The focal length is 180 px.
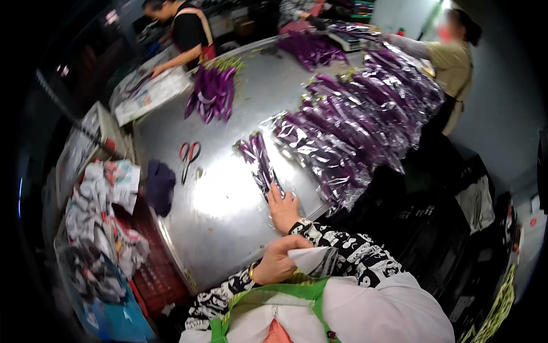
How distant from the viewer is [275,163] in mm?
638

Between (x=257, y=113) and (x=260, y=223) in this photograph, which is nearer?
(x=260, y=223)

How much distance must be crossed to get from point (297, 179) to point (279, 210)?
16.1 cm

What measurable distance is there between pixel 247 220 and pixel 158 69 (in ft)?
3.40

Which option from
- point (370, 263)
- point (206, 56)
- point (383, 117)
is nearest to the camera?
point (370, 263)

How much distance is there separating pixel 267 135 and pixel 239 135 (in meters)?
0.13

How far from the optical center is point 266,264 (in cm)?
26.1

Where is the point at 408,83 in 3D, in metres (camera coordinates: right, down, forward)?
(0.584, -0.413, 0.593)

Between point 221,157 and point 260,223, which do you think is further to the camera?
point 221,157

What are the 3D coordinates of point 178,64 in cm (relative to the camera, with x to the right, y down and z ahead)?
(-64.1, -64.8, 77.2)

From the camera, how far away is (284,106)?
0.77 metres

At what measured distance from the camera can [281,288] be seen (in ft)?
0.67

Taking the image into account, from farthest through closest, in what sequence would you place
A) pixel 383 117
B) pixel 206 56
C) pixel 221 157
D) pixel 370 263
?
pixel 206 56
pixel 221 157
pixel 383 117
pixel 370 263

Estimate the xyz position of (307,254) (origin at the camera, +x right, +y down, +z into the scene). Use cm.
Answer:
(3.4, 12.1, 23.4)

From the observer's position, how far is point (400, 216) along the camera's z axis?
82.5 cm

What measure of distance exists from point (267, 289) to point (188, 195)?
53.0 cm

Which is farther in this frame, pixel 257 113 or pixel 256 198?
pixel 257 113

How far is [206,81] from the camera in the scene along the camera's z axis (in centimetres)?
77.0

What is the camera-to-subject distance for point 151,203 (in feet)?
1.86

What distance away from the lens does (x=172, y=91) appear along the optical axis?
2.679 feet

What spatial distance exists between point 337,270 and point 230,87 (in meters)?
0.90

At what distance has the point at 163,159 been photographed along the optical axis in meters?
0.68

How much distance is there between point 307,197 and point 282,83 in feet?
1.95
